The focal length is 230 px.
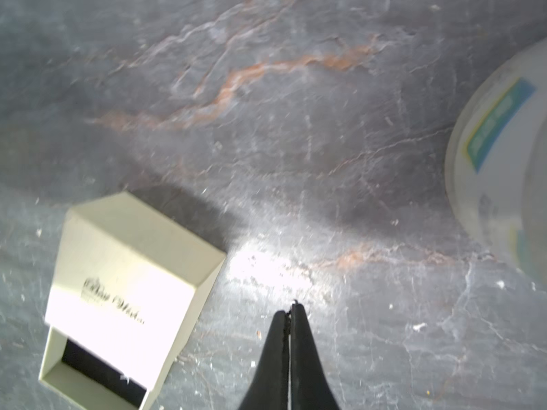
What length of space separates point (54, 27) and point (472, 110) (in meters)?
0.233

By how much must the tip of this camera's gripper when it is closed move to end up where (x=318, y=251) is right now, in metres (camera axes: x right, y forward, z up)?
(0.021, 0.041, 0.022)

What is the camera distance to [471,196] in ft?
0.316

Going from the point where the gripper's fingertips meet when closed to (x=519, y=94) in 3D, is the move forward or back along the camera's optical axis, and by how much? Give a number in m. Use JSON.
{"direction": "back", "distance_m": 0.024}

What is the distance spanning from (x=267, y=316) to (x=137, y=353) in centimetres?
7.7

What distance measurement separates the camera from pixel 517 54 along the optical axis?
90 mm

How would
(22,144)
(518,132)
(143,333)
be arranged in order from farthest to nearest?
(22,144) → (143,333) → (518,132)

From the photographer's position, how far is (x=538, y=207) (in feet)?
0.221

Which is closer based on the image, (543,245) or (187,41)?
(543,245)

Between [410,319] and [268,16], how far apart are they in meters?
0.175

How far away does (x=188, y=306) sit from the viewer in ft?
0.405

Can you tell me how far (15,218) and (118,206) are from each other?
0.382 feet

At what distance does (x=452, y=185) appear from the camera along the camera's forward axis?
0.108 metres

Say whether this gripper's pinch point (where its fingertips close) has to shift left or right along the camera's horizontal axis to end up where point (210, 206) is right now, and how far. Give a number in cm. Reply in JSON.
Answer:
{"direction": "left", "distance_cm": 4.5}

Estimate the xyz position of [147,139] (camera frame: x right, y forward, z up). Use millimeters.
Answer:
(-78, 146, 38)

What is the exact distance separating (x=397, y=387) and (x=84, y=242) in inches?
7.98

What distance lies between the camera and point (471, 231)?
0.356 feet

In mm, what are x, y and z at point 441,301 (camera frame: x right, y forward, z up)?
(96, 127, -51)

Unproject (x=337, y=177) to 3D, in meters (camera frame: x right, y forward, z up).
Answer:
(0.035, 0.124, 0.014)

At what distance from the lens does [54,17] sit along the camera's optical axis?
0.142 m

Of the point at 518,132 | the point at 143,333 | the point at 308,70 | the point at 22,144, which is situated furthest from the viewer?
the point at 22,144

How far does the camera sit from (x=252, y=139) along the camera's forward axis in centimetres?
13.1

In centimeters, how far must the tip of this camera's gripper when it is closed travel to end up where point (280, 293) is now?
5.4

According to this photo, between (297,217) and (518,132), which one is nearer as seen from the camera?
(518,132)

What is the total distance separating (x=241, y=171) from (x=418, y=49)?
106 mm

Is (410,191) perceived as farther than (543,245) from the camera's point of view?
Yes

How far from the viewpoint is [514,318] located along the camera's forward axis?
12.0 cm
